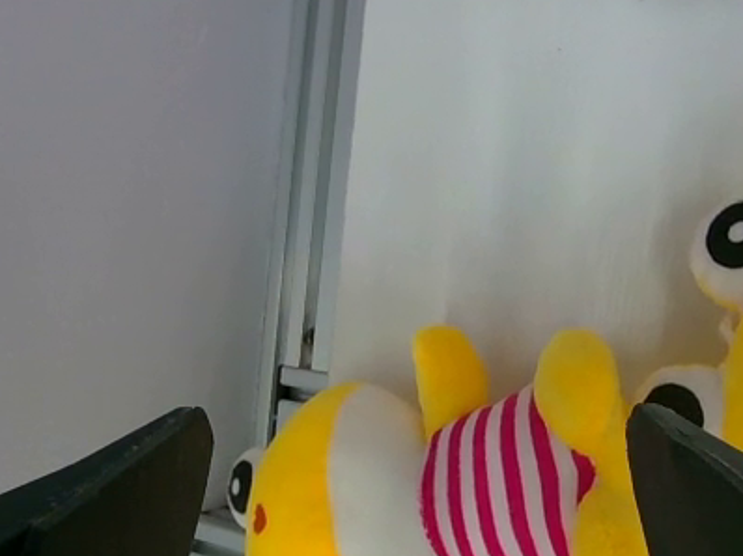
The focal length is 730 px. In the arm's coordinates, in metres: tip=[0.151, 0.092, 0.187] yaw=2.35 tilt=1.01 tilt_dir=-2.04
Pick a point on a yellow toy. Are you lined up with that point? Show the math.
Yellow toy: at (411, 527)
Where the gripper would land if it went straight down: (566, 405)
Gap right in the picture: about -0.059 m
Gap up in the picture: about -0.046 m
Picture right, in the arm's axes = (cos(yaw), sin(yaw)) = (cos(2.35), sin(2.35)) = (-0.703, 0.711)
Picture up, in the arm's axes = (-sin(yaw), cos(yaw)) = (-0.711, -0.703)
Move = gap right * picture right + gap up * picture up = -0.059 * (-0.703, 0.711) + (-0.046) * (-0.711, -0.703) = (0.074, -0.010) m
New position = tip + move = (0.151, 0.092) + (0.074, -0.010) = (0.225, 0.082) m
Length of the move = sqrt(0.074^2 + (-0.010)^2) = 0.075 m
Lined up (within 0.02 m)? 0.075 >= 0.02, so no
